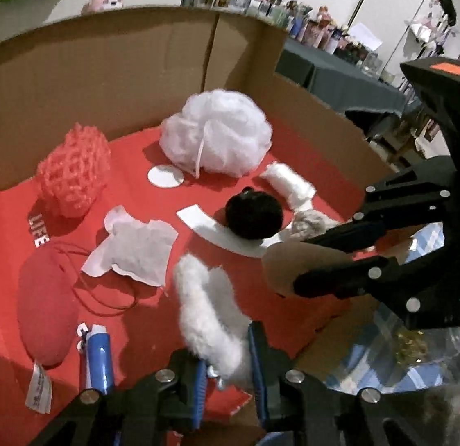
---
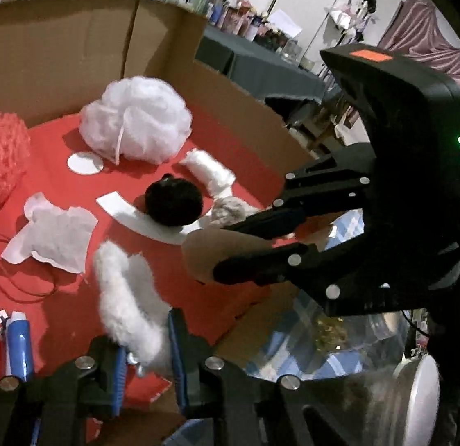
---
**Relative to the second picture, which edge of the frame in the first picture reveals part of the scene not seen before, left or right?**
Left

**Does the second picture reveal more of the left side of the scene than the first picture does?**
No

